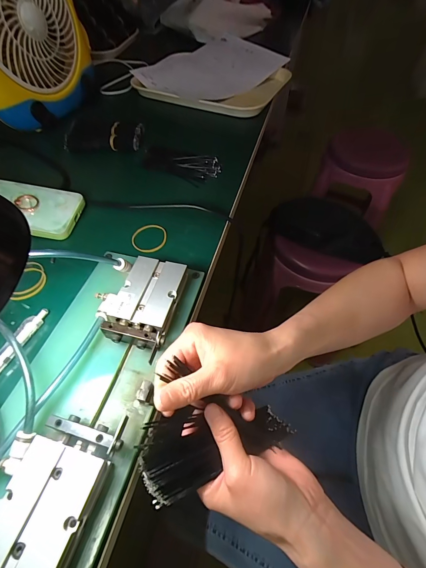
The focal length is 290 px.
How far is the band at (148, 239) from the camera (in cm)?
36.0
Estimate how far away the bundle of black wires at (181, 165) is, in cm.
45.1
